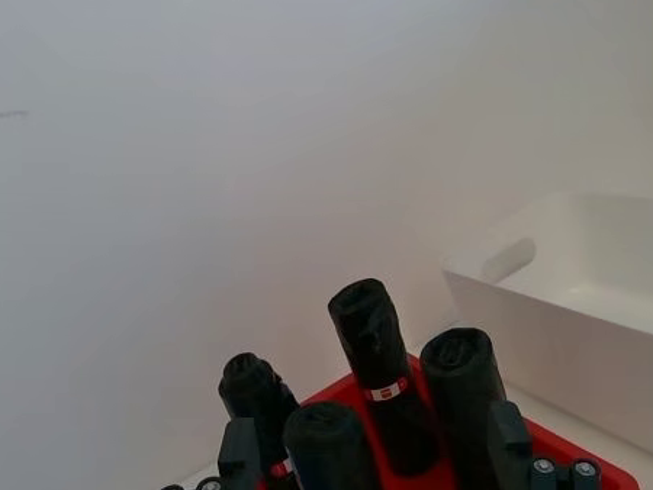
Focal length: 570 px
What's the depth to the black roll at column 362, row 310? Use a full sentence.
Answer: The black roll at column 362, row 310 appears at a camera distance of 39.2 cm.
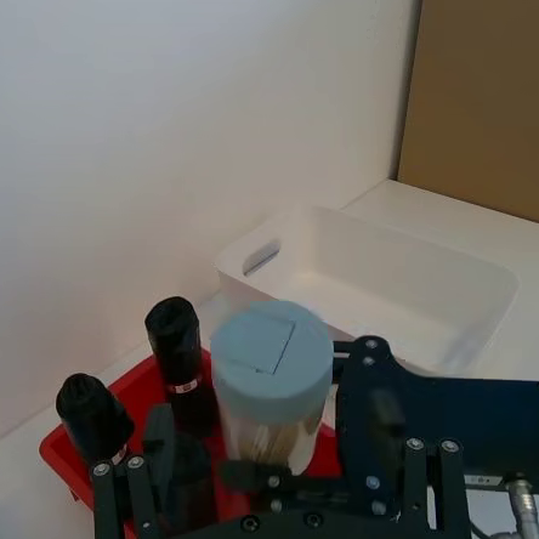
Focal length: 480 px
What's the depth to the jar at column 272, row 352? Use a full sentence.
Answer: The jar at column 272, row 352 appears at a camera distance of 18.6 cm.
